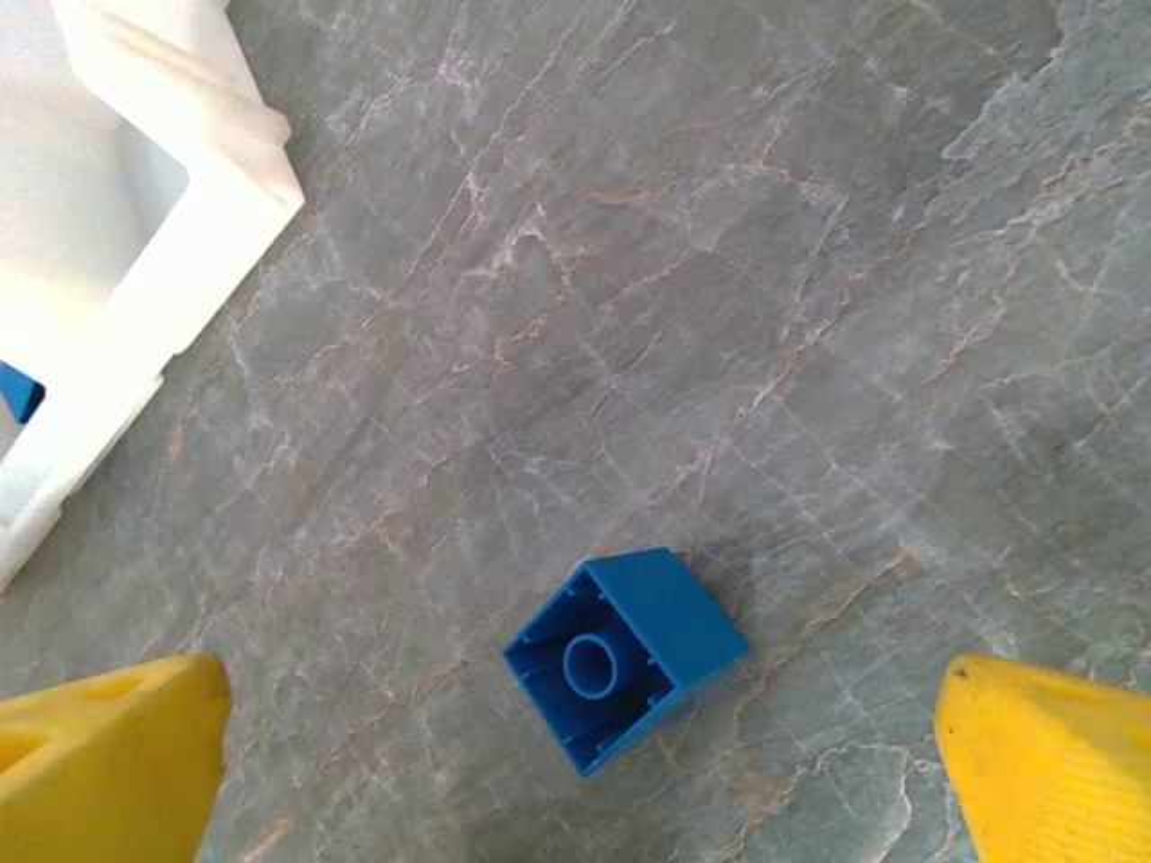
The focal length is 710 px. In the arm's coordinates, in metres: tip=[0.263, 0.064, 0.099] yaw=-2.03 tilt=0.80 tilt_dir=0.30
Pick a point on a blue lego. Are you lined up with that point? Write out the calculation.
Blue lego: at (630, 651)
Going straight down, the gripper lands at: (795, 605)
Gap right in the image ≈ -0.023 m
Gap up in the image ≈ -0.007 m
Image right, in the arm's axes = (cos(yaw), sin(yaw)) = (cos(-2.03), sin(-2.03)) = (-0.443, -0.896)
Image up, in the arm's axes = (-sin(yaw), cos(yaw)) = (0.896, -0.443)
Move = gap right × image right + gap up × image up = -0.023 × (-0.443, -0.896) + (-0.007) × (0.896, -0.443) = (0.004, 0.024) m
New position = tip + move = (0.263, 0.064) + (0.004, 0.024) = (0.267, 0.088) m
Length of the move = √(0.004² + 0.024²) = 0.024 m
Lined up (within 0.02 m)? 0.024 ≥ 0.02, so no
